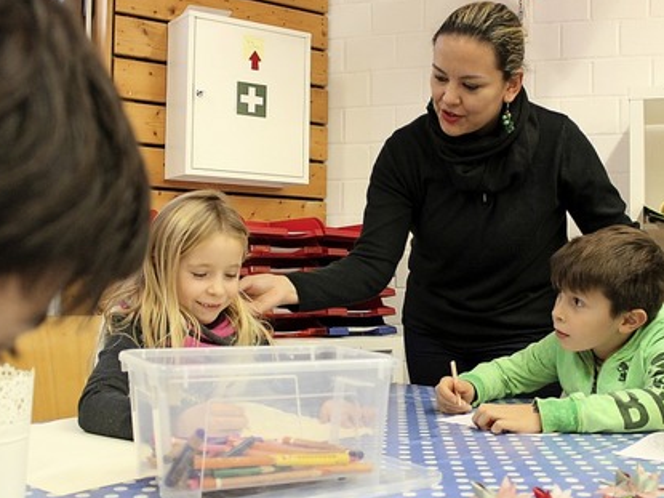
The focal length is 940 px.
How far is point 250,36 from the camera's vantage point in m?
2.95

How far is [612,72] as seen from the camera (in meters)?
2.88

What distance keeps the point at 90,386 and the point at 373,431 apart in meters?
0.53

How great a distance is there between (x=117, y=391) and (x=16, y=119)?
0.97 m

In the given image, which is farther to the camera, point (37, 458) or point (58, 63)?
point (37, 458)

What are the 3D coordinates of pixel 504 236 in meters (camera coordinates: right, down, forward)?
(0.35, -0.03, 1.86)

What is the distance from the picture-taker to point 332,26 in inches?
129

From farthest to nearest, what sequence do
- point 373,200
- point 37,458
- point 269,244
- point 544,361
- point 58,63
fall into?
1. point 269,244
2. point 373,200
3. point 544,361
4. point 37,458
5. point 58,63

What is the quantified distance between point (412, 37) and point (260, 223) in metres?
0.84

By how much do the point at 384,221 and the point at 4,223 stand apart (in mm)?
1587

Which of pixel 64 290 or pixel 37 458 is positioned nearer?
pixel 64 290

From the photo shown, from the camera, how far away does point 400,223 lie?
1.98m

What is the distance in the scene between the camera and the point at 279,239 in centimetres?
281

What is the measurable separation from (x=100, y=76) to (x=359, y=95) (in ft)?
9.21

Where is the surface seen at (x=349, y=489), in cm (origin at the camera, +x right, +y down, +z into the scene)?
(2, 23, 91)

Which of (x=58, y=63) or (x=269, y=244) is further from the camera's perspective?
(x=269, y=244)

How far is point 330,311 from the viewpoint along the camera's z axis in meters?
2.81

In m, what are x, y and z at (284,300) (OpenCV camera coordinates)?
(-0.09, 0.10, 1.74)

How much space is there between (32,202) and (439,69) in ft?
4.88

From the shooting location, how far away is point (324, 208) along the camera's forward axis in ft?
10.7

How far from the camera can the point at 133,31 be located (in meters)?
2.89

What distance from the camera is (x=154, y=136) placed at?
294 cm

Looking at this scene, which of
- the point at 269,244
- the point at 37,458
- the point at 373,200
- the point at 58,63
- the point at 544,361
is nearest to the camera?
the point at 58,63
